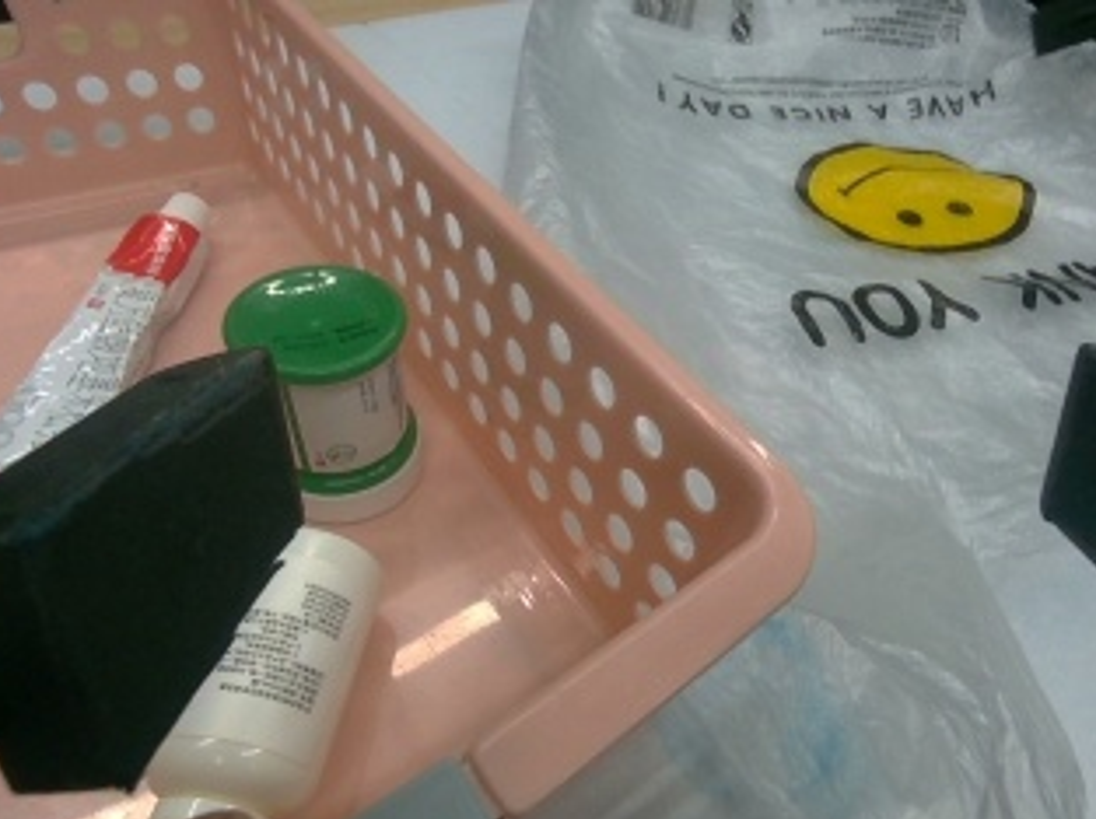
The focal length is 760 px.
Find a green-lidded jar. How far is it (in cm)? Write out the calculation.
Pixel: (320, 313)
Opposite edges: (289, 269), (398, 501)
Size in the image = sqrt((398 - 289)^2 + (501 - 269)^2) = 256 px
Physical size ≈ 6.4 cm
Depth = focal length * physical size / size in the image = 760 * 6.4 / 256 = 19.0 cm
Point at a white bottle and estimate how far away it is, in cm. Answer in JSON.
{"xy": [239, 761], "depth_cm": 13.4}
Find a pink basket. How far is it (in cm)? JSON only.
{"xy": [593, 544], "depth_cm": 17.9}
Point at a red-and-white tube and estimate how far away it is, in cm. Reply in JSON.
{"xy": [96, 358], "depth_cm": 20.5}
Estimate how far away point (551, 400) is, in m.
0.172
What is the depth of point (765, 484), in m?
0.125
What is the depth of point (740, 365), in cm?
26.6
